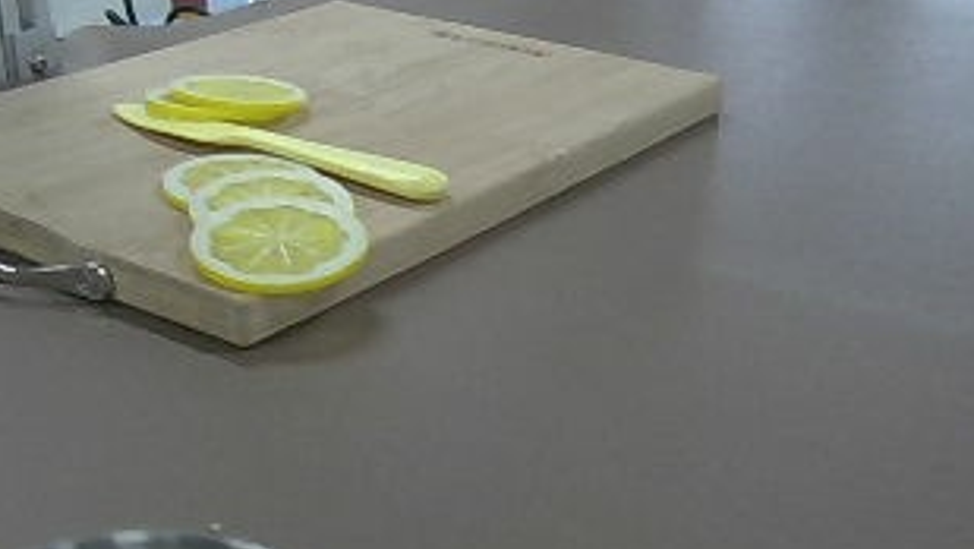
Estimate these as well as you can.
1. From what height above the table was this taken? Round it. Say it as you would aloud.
twenty-one centimetres
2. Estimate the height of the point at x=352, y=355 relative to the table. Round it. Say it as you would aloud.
zero centimetres
